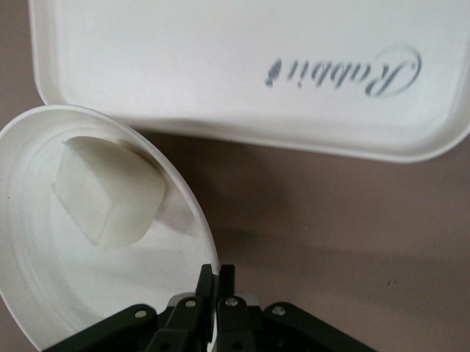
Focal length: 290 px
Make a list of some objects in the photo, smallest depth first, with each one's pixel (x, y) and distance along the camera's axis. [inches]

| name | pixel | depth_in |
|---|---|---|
| white block | [114, 195] | 5.9 |
| white tray | [388, 81] | 6.4 |

